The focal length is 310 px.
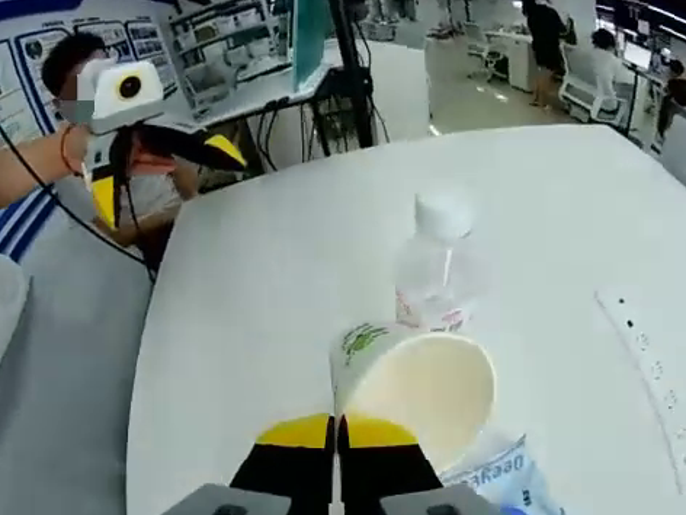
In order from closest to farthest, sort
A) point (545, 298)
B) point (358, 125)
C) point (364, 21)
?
point (545, 298)
point (358, 125)
point (364, 21)

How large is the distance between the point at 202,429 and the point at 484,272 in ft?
1.141

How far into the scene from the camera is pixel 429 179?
47.9 cm

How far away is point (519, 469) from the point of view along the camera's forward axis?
0.168 metres

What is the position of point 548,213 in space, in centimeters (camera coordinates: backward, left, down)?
(-38.3, -30.9, -7.1)

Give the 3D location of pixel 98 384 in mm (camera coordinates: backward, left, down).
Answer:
(-263, 302, 153)

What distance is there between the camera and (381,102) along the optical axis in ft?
6.034

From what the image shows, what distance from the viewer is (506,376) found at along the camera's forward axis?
0.240 metres

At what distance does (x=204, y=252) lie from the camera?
17.33 inches

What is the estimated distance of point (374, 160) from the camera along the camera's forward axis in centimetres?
55.0

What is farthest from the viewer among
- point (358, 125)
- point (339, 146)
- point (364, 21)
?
point (364, 21)

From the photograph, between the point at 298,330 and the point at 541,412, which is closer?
the point at 541,412

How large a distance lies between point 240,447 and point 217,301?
190 millimetres

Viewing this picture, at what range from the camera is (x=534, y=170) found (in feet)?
1.529

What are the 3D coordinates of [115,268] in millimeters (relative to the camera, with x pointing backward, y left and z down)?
(-362, 335, 11)

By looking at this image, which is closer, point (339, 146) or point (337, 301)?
point (337, 301)

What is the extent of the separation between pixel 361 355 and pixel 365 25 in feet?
17.292

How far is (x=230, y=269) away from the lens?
1.312 ft

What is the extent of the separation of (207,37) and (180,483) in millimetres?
4859

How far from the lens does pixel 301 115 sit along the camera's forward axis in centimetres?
166.0

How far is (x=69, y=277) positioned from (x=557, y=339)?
59.0cm

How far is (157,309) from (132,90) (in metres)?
0.290

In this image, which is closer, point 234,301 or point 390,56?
point 234,301
